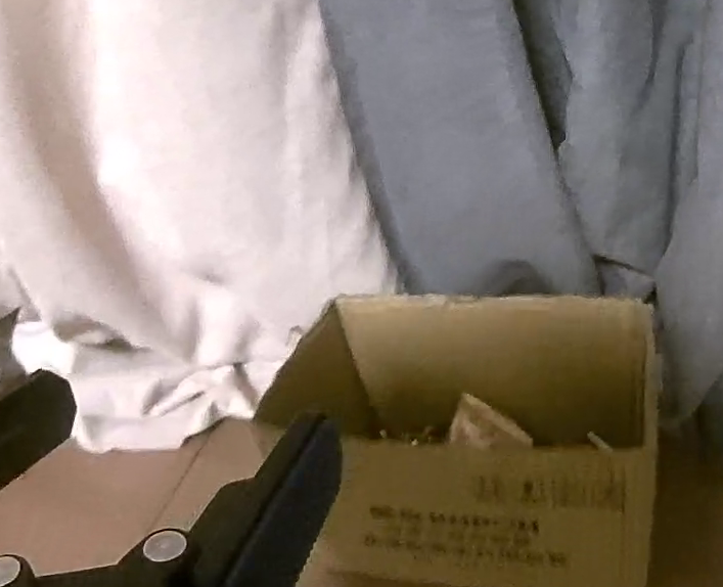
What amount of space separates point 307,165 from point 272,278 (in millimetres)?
94

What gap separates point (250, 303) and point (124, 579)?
0.470m

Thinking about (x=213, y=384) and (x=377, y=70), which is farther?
(x=213, y=384)

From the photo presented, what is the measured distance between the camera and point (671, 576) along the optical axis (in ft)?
1.173

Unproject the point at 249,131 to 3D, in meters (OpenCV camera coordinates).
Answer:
(-0.082, -0.110, 0.432)

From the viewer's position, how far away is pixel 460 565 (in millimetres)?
381

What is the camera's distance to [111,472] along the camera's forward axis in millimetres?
593

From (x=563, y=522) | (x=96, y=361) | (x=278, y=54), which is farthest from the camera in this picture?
(x=96, y=361)

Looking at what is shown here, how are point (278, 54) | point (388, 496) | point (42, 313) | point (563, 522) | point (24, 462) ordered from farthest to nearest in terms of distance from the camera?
point (42, 313) → point (278, 54) → point (388, 496) → point (563, 522) → point (24, 462)

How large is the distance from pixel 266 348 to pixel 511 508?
0.364m

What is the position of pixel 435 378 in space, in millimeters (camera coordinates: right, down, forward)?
(56, 66, 488)

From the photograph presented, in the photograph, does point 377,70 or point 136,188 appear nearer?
point 377,70

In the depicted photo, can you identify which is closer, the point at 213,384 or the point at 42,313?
the point at 42,313

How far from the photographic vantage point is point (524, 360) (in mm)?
450

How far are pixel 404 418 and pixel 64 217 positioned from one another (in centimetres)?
33.9

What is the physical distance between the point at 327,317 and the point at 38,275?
0.280 m

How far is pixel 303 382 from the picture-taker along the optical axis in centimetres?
43.6

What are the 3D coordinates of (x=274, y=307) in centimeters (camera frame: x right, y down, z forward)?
(-7.2, 1.2, 51.8)

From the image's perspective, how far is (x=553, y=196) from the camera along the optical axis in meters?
0.392

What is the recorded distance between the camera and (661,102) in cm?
34.4

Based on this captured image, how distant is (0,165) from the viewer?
46.4 centimetres

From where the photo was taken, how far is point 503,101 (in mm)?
360

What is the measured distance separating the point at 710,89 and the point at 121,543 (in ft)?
1.857
